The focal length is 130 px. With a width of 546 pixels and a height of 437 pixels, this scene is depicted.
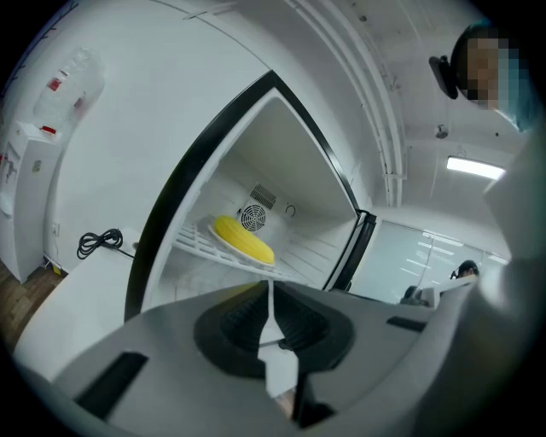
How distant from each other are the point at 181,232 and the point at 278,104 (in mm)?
242

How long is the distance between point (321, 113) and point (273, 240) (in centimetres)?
136.3

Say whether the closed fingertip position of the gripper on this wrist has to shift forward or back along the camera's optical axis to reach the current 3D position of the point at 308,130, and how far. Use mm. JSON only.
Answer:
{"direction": "forward", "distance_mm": 58}

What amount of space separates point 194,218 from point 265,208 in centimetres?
20.5

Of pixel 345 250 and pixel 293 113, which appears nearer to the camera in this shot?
pixel 293 113

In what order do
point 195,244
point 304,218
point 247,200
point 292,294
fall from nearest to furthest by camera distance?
point 292,294
point 195,244
point 247,200
point 304,218

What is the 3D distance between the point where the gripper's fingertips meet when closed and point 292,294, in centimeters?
2.9

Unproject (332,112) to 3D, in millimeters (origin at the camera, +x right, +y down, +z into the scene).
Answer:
(676, -1197, 1123)

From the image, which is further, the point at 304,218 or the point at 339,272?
the point at 304,218

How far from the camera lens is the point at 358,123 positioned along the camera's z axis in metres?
1.457

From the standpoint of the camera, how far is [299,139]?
0.186m

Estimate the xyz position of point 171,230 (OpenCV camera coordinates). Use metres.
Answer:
(-0.098, 0.011, 0.106)

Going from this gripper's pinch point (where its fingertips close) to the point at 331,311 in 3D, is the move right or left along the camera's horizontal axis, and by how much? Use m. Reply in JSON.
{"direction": "right", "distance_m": 0.023}

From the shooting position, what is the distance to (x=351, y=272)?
305mm

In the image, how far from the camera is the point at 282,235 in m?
0.464

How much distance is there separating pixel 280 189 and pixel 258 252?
0.774ft

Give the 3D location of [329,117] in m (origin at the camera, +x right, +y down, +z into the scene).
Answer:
(0.625, -1.099, 1.113)

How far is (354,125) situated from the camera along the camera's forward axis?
4.641 feet

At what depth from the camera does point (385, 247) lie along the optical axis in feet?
6.378

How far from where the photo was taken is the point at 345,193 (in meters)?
0.266

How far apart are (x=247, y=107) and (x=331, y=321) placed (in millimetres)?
195

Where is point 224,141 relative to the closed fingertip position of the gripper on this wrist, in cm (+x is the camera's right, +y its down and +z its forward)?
(-5.6, -13.2, 0.5)

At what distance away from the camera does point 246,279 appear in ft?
1.376

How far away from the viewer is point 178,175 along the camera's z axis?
0.101 metres

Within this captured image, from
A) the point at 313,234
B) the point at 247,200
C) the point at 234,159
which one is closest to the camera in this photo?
the point at 234,159

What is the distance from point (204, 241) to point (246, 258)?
7.9cm
